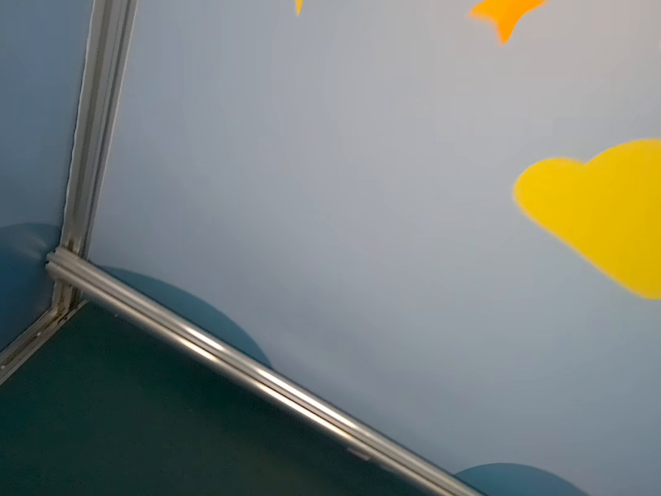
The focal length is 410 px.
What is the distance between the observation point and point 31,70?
397mm

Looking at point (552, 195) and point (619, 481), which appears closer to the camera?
point (552, 195)

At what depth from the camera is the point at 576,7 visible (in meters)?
0.416

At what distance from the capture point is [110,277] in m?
0.605

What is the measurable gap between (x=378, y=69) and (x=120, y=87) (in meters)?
0.314

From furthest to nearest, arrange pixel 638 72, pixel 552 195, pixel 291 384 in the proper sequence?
pixel 291 384, pixel 552 195, pixel 638 72

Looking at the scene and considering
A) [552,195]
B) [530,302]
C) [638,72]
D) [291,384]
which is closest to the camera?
[638,72]

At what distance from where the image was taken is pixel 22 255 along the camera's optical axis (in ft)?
1.685

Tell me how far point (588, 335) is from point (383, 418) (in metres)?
0.326

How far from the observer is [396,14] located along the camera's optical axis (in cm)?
43.9

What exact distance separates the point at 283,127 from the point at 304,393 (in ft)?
1.248

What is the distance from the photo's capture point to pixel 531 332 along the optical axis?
1.878ft

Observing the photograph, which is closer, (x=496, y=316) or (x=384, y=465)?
(x=496, y=316)

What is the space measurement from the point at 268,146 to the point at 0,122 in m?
0.275

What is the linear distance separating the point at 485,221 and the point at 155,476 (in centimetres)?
52.9

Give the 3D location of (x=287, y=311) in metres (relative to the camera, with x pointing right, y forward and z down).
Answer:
(-0.071, 0.636, 0.096)

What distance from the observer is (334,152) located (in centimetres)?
51.3

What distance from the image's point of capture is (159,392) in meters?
0.591

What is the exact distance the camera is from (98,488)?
459 mm

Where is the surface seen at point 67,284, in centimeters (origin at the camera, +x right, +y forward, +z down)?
(-42.2, 61.7, 5.6)

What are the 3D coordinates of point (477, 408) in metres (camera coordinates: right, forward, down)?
(0.230, 0.647, 0.241)

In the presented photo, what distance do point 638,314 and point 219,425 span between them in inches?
23.16

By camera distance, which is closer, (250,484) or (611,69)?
(611,69)
